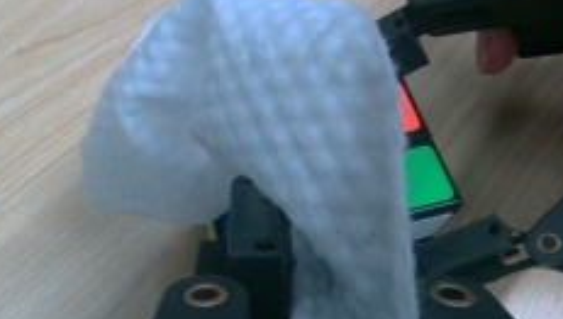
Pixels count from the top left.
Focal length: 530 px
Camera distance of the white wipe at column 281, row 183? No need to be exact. 8 cm
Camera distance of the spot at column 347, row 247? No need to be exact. 8 cm
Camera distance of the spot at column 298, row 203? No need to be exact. 8 cm
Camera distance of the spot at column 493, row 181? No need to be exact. 19 cm
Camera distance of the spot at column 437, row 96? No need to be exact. 21 cm
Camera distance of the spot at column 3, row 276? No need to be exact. 15 cm
